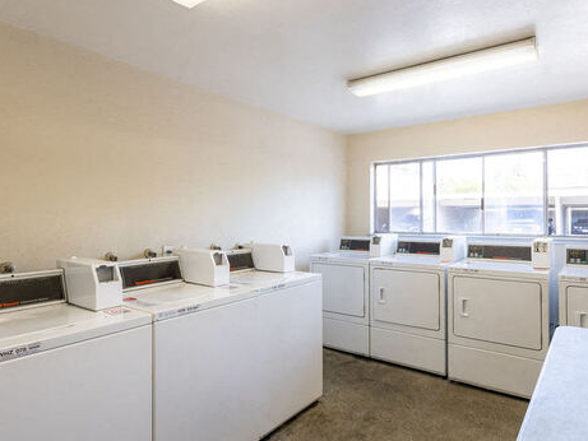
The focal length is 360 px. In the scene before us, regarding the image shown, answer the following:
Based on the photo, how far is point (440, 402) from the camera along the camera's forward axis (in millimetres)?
2762

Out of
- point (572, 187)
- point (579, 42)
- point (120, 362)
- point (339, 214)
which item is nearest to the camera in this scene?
point (120, 362)

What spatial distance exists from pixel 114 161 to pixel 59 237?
603 millimetres

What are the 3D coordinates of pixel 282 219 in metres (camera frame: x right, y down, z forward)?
(-0.11, -0.01, 3.81)

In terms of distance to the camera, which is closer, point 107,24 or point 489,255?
point 107,24

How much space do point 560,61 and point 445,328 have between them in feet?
7.40

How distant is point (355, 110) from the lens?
11.8 ft

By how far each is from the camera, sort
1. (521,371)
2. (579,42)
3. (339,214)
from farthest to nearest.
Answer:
(339,214)
(521,371)
(579,42)

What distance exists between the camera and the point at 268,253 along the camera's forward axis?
3059 mm

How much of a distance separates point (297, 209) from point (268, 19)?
225 cm

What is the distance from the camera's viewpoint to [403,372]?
10.8ft

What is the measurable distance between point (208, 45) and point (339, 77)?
0.99 meters

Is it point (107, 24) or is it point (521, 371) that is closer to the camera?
point (107, 24)

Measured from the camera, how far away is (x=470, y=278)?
9.84 feet

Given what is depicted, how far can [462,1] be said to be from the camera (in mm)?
1745

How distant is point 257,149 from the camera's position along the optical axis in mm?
3539

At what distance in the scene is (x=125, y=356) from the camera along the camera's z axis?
5.60ft

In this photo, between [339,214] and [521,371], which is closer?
[521,371]

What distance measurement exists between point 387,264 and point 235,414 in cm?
196

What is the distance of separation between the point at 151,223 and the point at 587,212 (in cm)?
389

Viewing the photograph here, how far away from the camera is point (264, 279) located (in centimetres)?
266

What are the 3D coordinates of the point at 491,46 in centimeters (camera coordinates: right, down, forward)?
(124, -109, 217)

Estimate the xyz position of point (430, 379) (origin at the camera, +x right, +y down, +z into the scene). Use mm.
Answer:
(1222, 1413, 3156)
